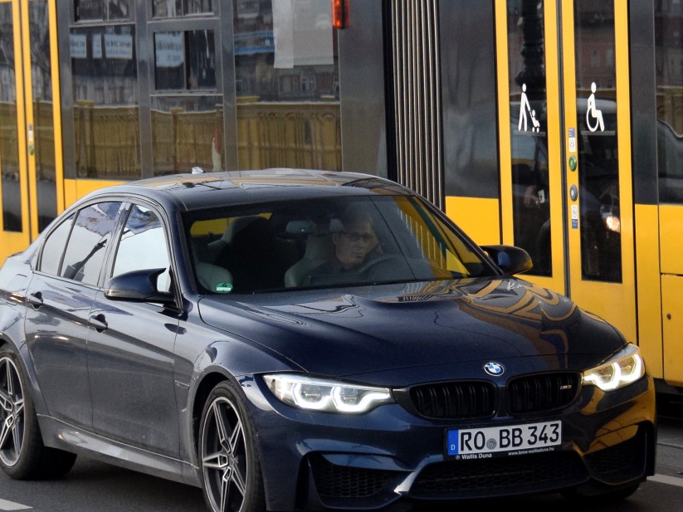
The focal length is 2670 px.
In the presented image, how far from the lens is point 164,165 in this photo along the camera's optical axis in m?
20.9

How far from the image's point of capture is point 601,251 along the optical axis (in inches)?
614

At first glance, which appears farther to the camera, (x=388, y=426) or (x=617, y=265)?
(x=617, y=265)

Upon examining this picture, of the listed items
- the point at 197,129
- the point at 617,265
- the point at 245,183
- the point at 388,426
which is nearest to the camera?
the point at 388,426

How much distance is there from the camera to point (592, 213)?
15.7 metres

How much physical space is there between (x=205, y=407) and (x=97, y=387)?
4.51ft

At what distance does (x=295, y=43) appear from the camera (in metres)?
18.9

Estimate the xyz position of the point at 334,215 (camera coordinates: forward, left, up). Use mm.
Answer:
(12635, 35, 193)

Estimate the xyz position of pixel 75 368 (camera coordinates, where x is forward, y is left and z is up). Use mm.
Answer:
(12876, 1286, -541)

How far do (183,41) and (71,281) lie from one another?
7.21 m

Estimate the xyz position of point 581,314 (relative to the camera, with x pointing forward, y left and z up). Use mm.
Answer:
(11701, -1053, -255)

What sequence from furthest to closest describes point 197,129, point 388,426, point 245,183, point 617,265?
1. point 197,129
2. point 617,265
3. point 245,183
4. point 388,426

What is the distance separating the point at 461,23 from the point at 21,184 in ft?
24.3

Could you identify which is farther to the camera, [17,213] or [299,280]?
[17,213]

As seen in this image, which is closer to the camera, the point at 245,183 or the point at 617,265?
the point at 245,183

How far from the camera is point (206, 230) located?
488 inches

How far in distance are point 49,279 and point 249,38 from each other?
19.7ft

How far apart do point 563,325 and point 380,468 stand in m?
1.24

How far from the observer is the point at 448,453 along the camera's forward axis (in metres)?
10.6

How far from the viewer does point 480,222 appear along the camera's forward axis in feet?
55.8

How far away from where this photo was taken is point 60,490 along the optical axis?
13.3 metres

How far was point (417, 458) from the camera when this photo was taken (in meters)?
10.5

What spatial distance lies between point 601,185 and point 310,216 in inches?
136
